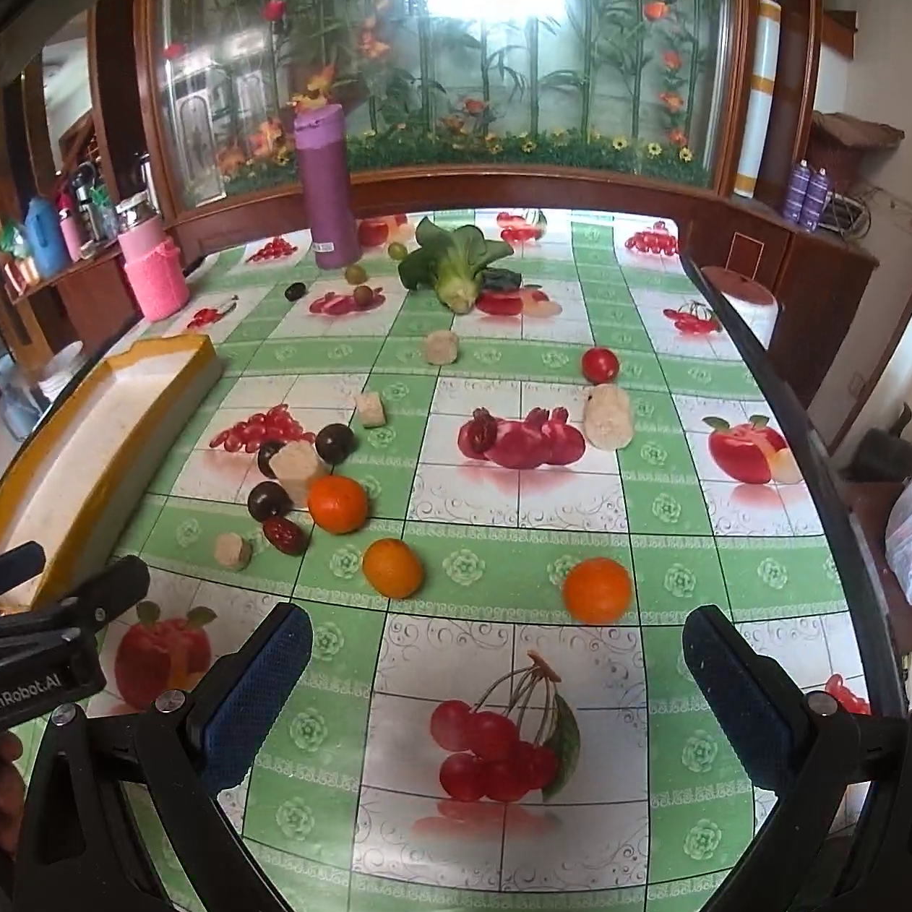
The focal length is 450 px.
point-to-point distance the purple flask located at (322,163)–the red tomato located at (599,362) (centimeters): 40.9
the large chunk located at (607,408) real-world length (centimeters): 4.5
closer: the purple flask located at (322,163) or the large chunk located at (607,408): large chunk
